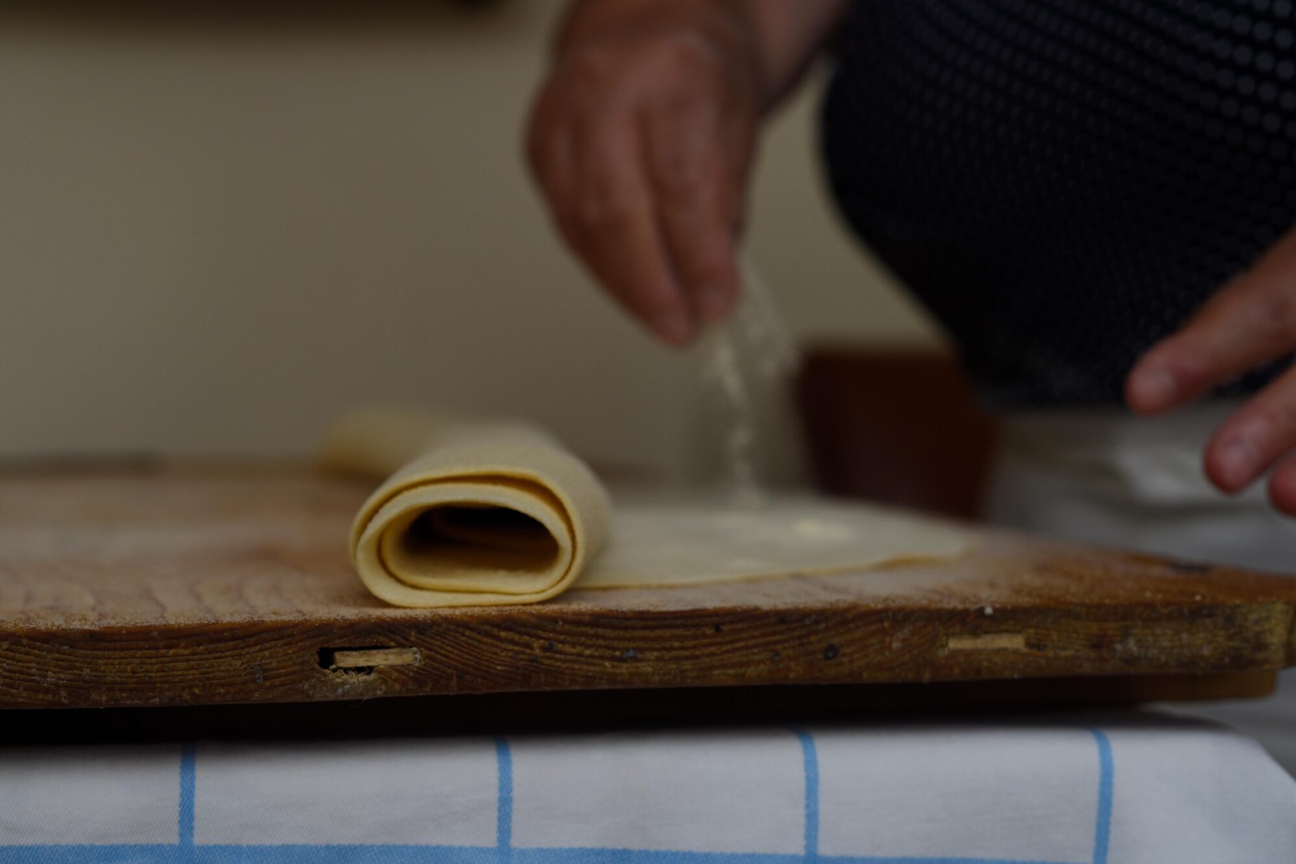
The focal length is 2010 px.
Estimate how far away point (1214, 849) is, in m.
0.782
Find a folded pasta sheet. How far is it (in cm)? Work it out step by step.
Location: (574, 525)
Edge pixels: (320, 455), (962, 550)
Size in pixels = √((962 − 320)² + (550 − 455)²) = 649 px
Real size ≈ 28.0 cm
Distance from the camera = focal length × real size ÷ size in pixels = 2010 × 28.0 ÷ 649 = 86.7 cm
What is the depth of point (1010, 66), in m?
1.031
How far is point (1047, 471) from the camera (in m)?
1.154
